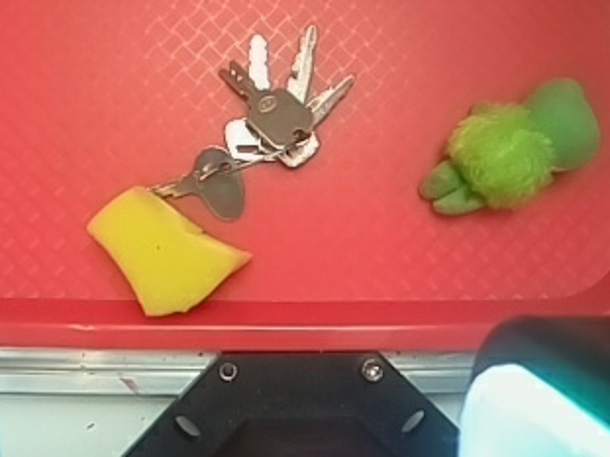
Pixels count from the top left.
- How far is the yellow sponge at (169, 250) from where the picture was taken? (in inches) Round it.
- 10 inches.
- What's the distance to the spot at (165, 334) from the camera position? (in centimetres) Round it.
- 26 centimetres.
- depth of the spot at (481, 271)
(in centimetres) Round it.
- 29 centimetres.
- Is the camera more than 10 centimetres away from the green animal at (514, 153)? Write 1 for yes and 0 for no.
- 1
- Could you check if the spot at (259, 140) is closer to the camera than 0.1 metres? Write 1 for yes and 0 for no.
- 0
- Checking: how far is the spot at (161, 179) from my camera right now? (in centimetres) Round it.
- 28 centimetres.
